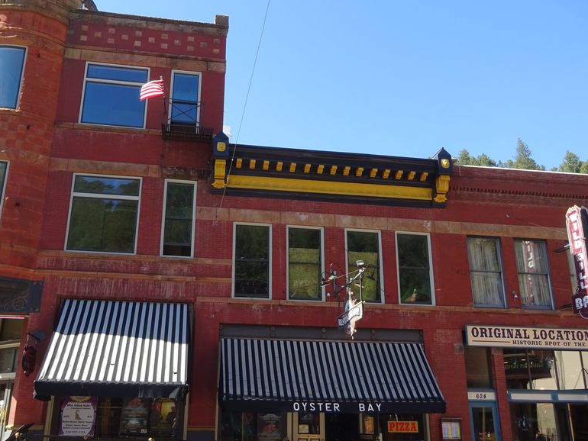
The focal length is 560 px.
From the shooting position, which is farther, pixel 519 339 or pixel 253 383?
pixel 519 339

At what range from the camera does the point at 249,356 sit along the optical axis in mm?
16009

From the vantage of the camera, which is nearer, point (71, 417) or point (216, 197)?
point (71, 417)

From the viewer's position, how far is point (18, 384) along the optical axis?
14962 mm

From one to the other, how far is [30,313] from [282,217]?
312 inches

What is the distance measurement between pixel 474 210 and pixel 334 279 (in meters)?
5.74

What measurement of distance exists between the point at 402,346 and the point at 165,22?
13.2m

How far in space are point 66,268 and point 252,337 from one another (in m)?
5.79

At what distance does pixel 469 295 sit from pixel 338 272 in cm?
435

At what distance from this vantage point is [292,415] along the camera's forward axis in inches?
645

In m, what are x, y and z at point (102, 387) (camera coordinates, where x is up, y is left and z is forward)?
(-4.04, 4.61, 13.40)

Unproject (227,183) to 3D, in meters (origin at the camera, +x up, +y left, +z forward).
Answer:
(1.17, 2.10, 17.85)

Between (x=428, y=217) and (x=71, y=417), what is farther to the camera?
(x=428, y=217)

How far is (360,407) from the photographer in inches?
597

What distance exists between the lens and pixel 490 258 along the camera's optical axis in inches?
759

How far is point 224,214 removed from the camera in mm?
17602

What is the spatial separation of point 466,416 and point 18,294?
1359 cm

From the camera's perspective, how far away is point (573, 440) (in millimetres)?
17817

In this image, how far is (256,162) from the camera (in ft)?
58.8

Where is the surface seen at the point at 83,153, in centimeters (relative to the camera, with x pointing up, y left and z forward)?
(208, 655, 1733)

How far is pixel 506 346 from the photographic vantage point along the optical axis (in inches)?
707
